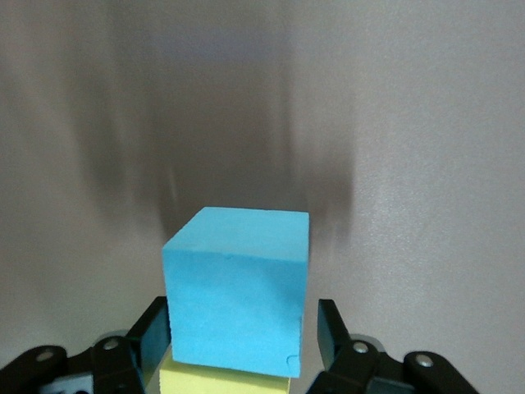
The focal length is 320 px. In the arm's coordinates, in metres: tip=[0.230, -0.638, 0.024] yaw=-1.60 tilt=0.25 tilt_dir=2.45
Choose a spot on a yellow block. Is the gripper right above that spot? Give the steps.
Yellow block: pixel (179, 377)
Going straight down, the gripper lands at: (245, 320)
Error right in the image ≈ -0.024 m
Error up in the image ≈ -0.009 m
Image right, in the arm's axes = (cos(yaw), sin(yaw)) = (cos(-1.60), sin(-1.60)) = (-0.029, -1.000)
Image up, in the arm's axes = (-sin(yaw), cos(yaw)) = (1.000, -0.029)
Move = error right · image right + error up · image up = -0.024 · (-0.029, -1.000) + (-0.009) · (1.000, -0.029) = (-0.008, 0.024) m
Goal = tip + move = (0.230, -0.638) + (-0.008, 0.024) = (0.222, -0.614) m
Distance to move = √((-0.008)² + 0.024²) = 0.025 m
Lined up (within 0.02 m)? 0.025 ≥ 0.02, so no
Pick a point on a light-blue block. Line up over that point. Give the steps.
Light-blue block: pixel (235, 263)
Going straight down, the gripper lands at: (245, 320)
Error right in the image ≈ 0.005 m, ignoring height (the point only appears left of the landing spot because of the viewpoint)
Error up in the image ≈ 0.048 m
Image right, in the arm's axes = (cos(yaw), sin(yaw)) = (cos(-1.60), sin(-1.60)) = (-0.029, -1.000)
Image up, in the arm's axes = (-sin(yaw), cos(yaw)) = (1.000, -0.029)
Move = error right · image right + error up · image up = 0.005 · (-0.029, -1.000) + 0.048 · (1.000, -0.029) = (0.048, -0.006) m
Goal = tip + move = (0.230, -0.638) + (0.048, -0.006) = (0.278, -0.644) m
Distance to move = √(0.048² + (-0.006)²) = 0.048 m
Lined up before moving (within 0.02 m)? 0.048 ≥ 0.02, so no
